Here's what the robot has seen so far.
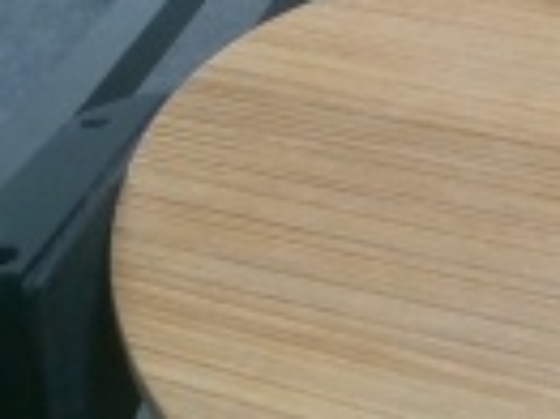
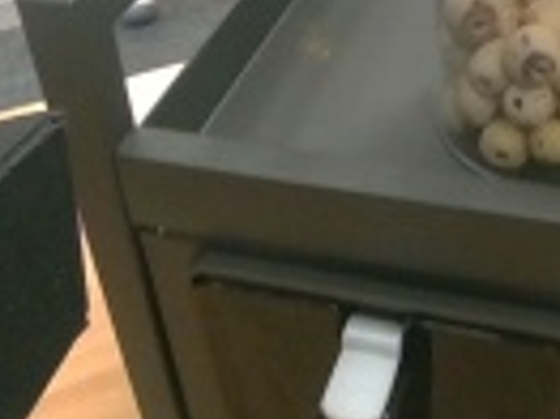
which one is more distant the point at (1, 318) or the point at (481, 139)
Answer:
The point at (481, 139) lies farther out.
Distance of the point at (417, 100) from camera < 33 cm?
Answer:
yes
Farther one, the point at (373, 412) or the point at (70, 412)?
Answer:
The point at (70, 412) lies farther out.
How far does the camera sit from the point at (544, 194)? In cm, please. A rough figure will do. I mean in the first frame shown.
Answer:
It's roughly 7 cm from the lens.
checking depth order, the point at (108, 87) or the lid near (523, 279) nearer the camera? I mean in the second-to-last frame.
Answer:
The nearer one is the lid near (523, 279).
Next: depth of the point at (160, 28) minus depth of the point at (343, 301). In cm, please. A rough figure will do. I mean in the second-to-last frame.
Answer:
About 15 cm further away.
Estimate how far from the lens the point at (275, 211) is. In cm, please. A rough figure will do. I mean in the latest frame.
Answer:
About 19 cm.
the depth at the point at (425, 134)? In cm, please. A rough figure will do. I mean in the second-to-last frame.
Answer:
Close to 7 cm.
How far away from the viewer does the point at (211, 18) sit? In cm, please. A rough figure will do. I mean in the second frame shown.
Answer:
The depth is 165 cm.
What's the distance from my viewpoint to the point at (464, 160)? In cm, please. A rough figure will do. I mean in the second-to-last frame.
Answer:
7 cm from the camera.
